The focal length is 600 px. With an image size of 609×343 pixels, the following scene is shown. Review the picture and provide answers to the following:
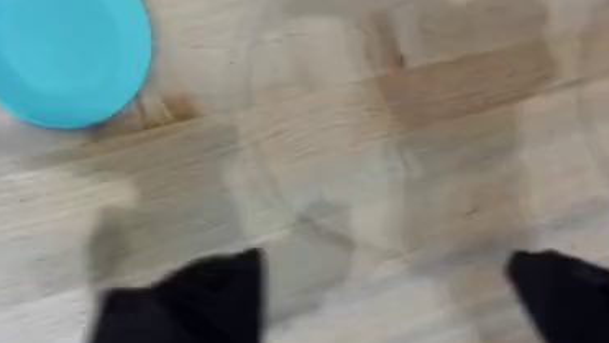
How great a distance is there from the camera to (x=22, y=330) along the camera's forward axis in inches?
14.57

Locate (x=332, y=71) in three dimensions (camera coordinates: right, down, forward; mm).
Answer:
(19, -72, 447)

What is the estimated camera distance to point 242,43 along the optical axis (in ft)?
1.394

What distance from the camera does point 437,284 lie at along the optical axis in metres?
0.473

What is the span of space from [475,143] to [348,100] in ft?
0.364

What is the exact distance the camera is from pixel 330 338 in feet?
1.449

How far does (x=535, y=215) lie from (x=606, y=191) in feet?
0.236

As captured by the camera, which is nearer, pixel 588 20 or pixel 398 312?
pixel 398 312

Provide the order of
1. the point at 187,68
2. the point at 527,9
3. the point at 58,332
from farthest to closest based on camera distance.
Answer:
the point at 527,9, the point at 187,68, the point at 58,332

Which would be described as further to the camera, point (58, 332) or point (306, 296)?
point (306, 296)

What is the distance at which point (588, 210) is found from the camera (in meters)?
0.521

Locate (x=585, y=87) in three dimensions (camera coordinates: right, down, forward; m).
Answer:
(0.229, -0.067, 0.521)

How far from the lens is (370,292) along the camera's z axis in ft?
1.487

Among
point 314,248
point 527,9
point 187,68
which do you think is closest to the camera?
point 187,68

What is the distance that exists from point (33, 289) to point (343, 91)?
0.258 m

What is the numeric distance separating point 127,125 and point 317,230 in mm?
155

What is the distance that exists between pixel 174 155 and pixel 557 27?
12.86 inches

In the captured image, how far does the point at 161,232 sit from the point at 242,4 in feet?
0.552

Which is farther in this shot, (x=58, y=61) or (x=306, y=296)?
(x=306, y=296)

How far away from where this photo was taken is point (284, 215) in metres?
0.432

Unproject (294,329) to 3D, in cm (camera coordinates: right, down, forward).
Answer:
(-0.7, 11.6, 43.2)

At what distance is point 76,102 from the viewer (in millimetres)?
380

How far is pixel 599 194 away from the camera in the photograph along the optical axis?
525 mm
